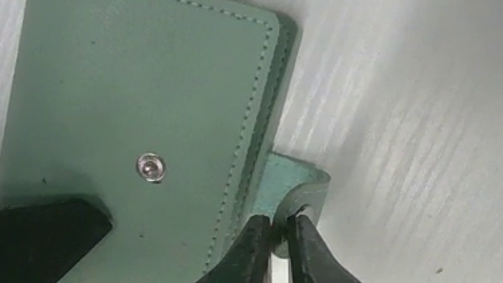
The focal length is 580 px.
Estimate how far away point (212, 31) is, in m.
0.165
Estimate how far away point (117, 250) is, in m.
0.184
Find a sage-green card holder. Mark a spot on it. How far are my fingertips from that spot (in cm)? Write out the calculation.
Where the fingertips would meet: pixel (277, 225), depth ≈ 15.0 cm
Sage-green card holder: pixel (154, 65), depth ≈ 16.9 cm
Ahead = object depth - fingertip depth = 16.9 - 15.0 = 1.9 cm
Right of the fingertips ≈ -3.6 cm
Down from the fingertips ≈ -4.5 cm
Distance = sqrt(ahead^2 + right^2 + down^2) = sqrt(1.9^2 + (-3.6)^2 + (-4.5)^2) = 6.1 cm
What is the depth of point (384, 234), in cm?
18.8
